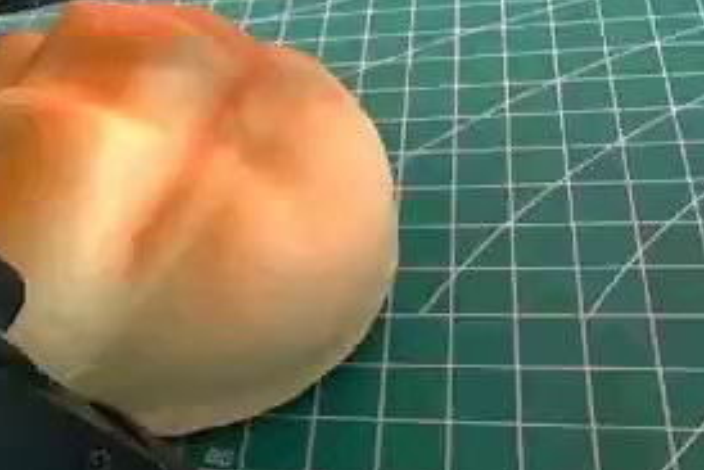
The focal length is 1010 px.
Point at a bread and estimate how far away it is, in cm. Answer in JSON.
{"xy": [176, 175], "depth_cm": 13.4}
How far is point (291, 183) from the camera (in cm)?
13.6
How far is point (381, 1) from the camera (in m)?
0.23
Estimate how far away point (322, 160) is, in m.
0.14
